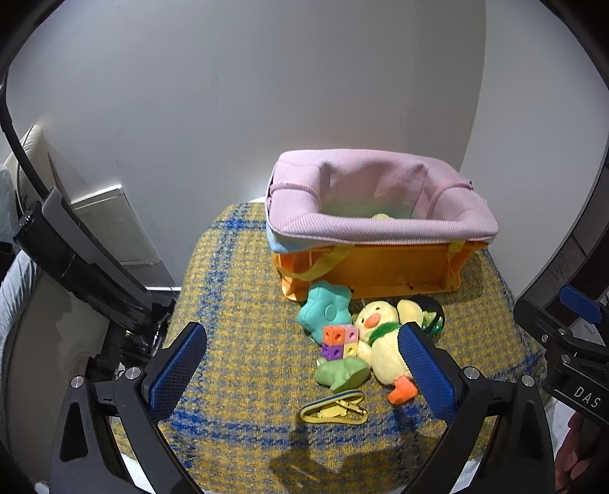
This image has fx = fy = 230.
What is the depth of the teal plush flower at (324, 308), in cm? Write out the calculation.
Actual span ≈ 7.9 cm
Opposite edges: (299, 325), (350, 291)
Span in pixels = √((350 − 299)² + (325 − 291)²) = 61 px
Distance from the camera = focal length × actual span / span in pixels = 230 × 7.9 / 61 = 29.8 cm
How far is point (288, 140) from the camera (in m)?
0.44
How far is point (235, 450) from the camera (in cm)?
19.0
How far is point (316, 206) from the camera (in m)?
0.27
